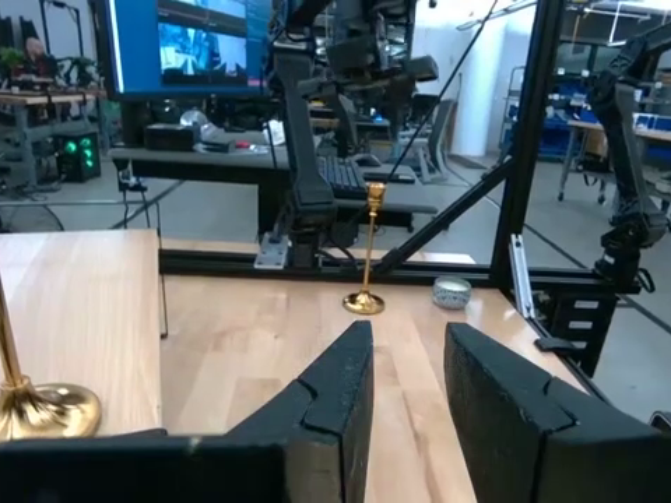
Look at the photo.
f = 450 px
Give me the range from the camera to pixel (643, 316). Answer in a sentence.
Pixel (643, 316) is at a depth of 2.56 m.
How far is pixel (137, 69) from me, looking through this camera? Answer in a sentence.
The scene depth at pixel (137, 69) is 1.00 m.
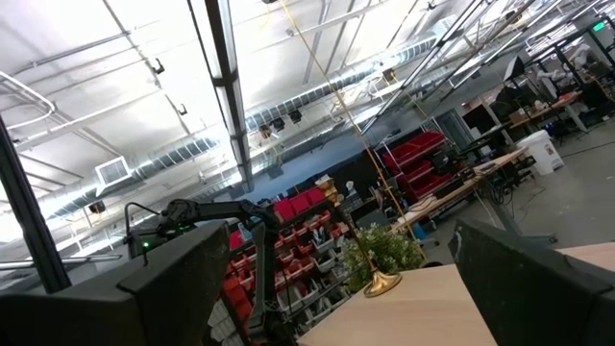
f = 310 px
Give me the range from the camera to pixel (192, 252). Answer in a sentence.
Pixel (192, 252) is at a depth of 0.08 m.
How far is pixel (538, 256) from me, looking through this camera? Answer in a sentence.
The scene depth at pixel (538, 256) is 0.07 m.
